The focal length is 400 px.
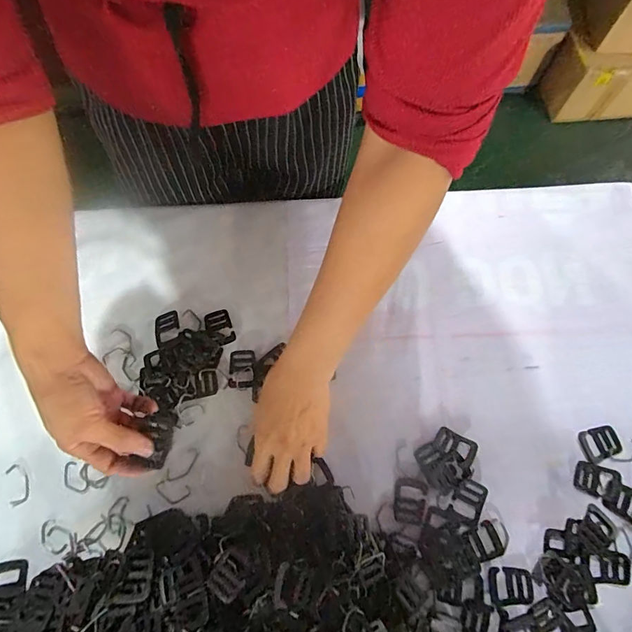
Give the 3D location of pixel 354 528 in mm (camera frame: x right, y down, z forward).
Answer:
(37, 208, 392)

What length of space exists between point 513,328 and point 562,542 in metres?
0.228

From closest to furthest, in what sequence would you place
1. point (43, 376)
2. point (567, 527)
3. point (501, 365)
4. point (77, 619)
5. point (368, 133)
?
1. point (368, 133)
2. point (43, 376)
3. point (77, 619)
4. point (567, 527)
5. point (501, 365)

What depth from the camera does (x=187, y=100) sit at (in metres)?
0.369

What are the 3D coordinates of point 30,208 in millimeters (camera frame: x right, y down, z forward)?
(-216, -81, 303)

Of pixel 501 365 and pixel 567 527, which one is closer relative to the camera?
pixel 567 527

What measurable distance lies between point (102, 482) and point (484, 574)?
405 mm

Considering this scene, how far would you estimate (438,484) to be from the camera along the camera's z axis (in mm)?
424

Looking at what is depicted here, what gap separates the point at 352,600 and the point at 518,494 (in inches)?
7.94

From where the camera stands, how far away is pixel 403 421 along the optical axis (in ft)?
1.483

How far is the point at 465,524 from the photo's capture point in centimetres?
41.1

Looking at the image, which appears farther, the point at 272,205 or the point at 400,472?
the point at 272,205

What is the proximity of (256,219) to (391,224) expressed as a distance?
0.298m

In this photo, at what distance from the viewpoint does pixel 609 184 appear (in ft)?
1.767

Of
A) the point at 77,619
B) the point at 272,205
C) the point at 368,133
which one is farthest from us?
the point at 272,205

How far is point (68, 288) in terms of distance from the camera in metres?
0.331

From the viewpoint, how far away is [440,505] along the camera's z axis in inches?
16.49

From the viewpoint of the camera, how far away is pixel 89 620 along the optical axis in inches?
14.30

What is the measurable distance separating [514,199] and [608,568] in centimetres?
43.0

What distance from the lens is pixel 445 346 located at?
1.583ft

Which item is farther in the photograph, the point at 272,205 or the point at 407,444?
the point at 272,205

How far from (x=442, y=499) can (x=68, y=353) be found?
0.384 m

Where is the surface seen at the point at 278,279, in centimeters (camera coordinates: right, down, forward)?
(-4.7, -4.6, 50.6)
